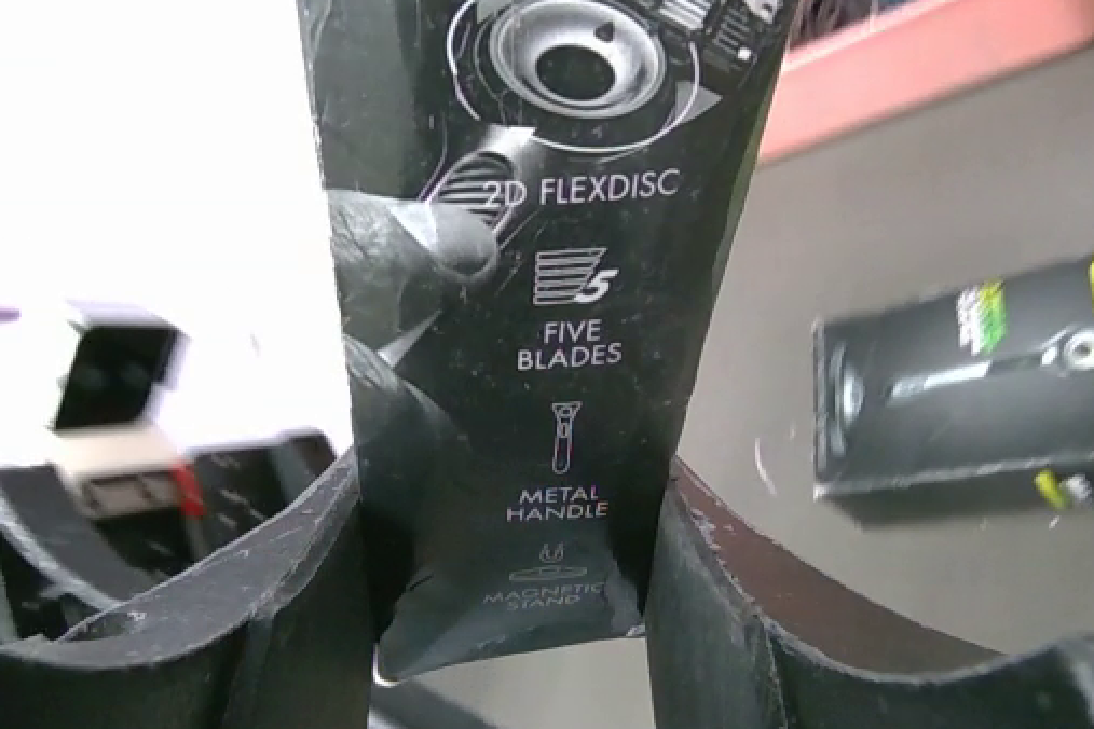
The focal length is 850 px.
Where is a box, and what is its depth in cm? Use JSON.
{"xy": [1064, 384], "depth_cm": 35.6}
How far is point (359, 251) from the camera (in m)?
0.086
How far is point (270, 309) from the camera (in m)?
0.849
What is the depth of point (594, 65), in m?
0.077
